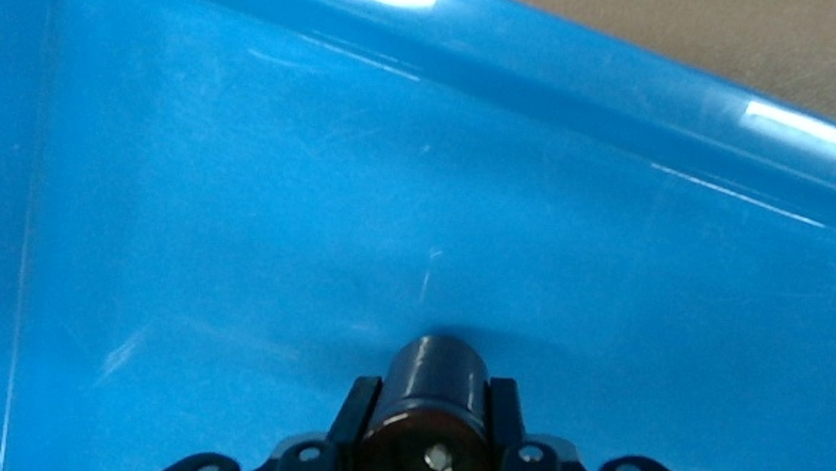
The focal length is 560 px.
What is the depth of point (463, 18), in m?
0.12
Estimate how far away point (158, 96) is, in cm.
15.7
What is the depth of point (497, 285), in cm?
16.9
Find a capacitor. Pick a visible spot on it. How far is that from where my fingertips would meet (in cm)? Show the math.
Where the fingertips would meet: at (433, 431), depth ≈ 16.4 cm
Capacitor: at (424, 460), depth ≈ 13.1 cm
Forward = object depth - fingertip depth = 13.1 - 16.4 = -3.3 cm
Right of the fingertips ≈ 0.0 cm
Down from the fingertips ≈ -0.6 cm
Total distance = √(forward² + right² + down²) = √((-3.3)² + 0.0² + (-0.6)²) = 3.4 cm
